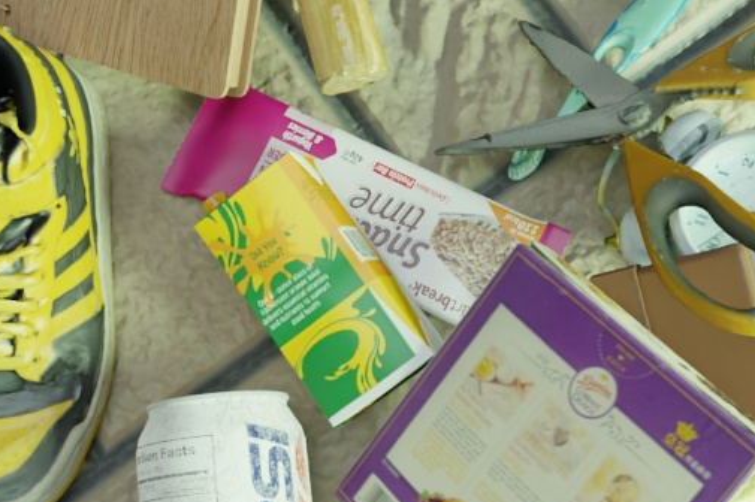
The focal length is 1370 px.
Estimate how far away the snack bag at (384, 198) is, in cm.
67.3
